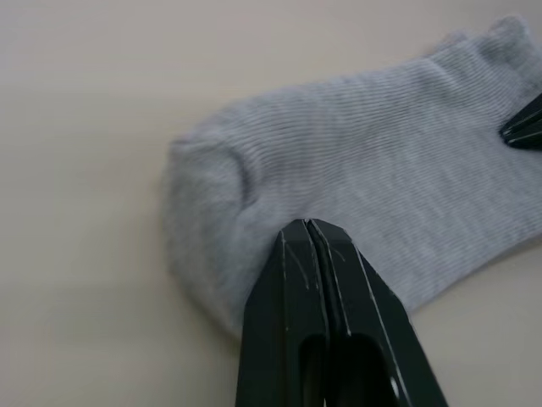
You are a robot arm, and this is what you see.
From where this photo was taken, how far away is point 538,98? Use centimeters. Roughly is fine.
about 13cm
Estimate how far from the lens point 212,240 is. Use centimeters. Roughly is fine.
about 8cm
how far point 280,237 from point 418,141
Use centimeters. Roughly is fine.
about 7cm
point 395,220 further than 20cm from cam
nope
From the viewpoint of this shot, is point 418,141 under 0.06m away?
nope
